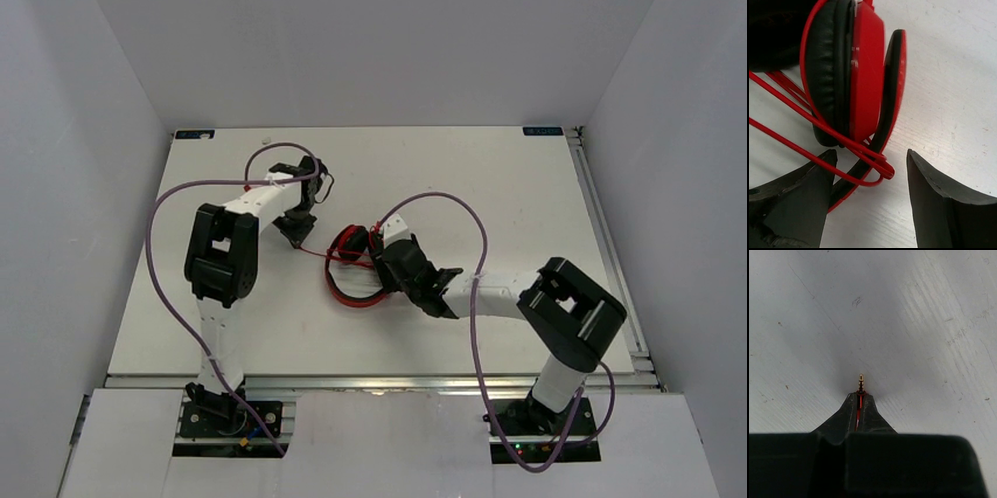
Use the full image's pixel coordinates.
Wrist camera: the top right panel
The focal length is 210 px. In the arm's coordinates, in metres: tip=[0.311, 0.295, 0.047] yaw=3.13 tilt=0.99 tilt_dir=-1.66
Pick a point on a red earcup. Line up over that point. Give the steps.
Red earcup: at (866, 64)
Where the gripper would land: (870, 155)
Error right in the picture ≈ -0.006 m
Error up in the picture ≈ 0.045 m
Picture right, in the arm's axes = (cos(yaw), sin(yaw)) = (cos(3.13), sin(3.13)) = (-1.000, 0.012)
Picture up, in the arm's axes = (-sin(yaw), cos(yaw)) = (-0.012, -1.000)
Move = error right × picture right + error up × picture up = -0.006 × (-1.000, 0.012) + 0.045 × (-0.012, -1.000) = (0.005, -0.045) m
Target = tip + move = (0.311, 0.295) + (0.005, -0.045) = (0.316, 0.250) m
Length of the move = √(0.005² + (-0.045)²) = 0.045 m
Lined up already (within 0.02 m)? 0.045 ≥ 0.02, so no
